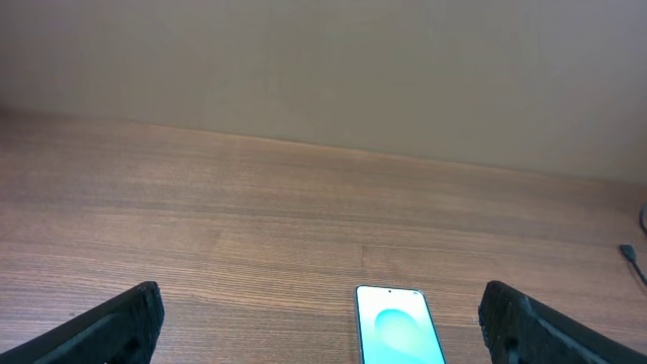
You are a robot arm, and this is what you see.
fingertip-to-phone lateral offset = 6.4 centimetres to the right.
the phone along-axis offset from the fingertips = 12.0 centimetres.
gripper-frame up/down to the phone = 16.8 centimetres down.
